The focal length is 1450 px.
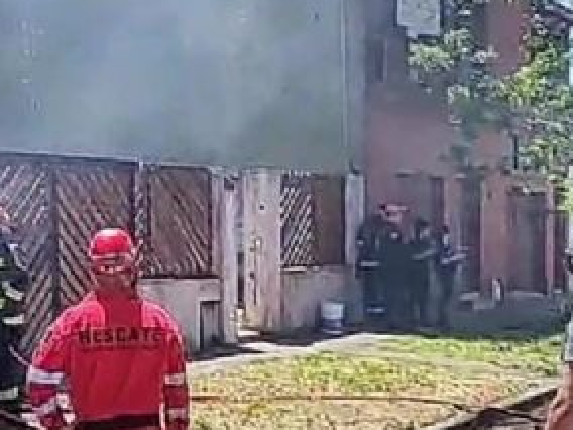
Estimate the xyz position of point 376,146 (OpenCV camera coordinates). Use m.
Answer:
(1.50, -1.14, 24.47)

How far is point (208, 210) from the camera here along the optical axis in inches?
657

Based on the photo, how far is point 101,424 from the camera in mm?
5491

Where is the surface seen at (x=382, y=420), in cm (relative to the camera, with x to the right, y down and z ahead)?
(78, 167, 1178)

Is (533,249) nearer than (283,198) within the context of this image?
No

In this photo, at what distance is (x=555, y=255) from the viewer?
104ft

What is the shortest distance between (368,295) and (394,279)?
1.44ft

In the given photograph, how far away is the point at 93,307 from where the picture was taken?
5.62 meters

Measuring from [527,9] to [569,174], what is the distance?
309 centimetres

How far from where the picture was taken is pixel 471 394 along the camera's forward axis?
44.9 ft

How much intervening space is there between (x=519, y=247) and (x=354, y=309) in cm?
1031

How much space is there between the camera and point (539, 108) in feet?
70.9

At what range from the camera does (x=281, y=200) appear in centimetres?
1889

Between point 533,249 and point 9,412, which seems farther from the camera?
point 533,249

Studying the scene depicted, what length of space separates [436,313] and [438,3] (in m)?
6.27

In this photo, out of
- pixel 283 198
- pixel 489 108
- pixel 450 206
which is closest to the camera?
pixel 283 198

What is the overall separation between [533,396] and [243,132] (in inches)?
458

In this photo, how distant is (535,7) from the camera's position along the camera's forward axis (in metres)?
23.1

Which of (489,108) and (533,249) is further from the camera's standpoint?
(533,249)

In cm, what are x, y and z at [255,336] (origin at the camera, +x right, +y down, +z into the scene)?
(-39, 149, 1782)

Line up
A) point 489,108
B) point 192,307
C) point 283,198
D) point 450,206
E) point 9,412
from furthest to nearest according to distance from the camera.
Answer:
point 450,206 > point 489,108 > point 283,198 > point 192,307 > point 9,412

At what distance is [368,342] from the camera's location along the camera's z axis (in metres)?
18.0

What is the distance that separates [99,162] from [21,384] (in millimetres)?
3805
